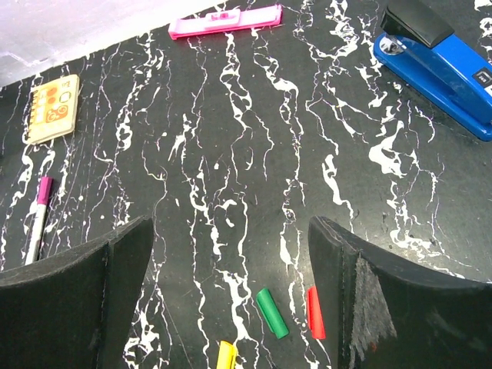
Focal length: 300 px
Query: What is the remaining forward travel for the fingers to reach the purple-ended pen at (44, 186)?
[A] 17.8 centimetres [B] 8.9 centimetres [C] 35.5 centimetres [D] 71.1 centimetres
Result: A
Query: You're trying to reach the purple-ended pen at (44, 186). Move left or right?
[A] right [B] left
Result: B
Query: Give the distance from the end effector fingertips to the yellow-capped pen at (227, 353).
[A] 8.3 centimetres [B] 16.9 centimetres [C] 2.0 centimetres [D] 4.0 centimetres
Result: B
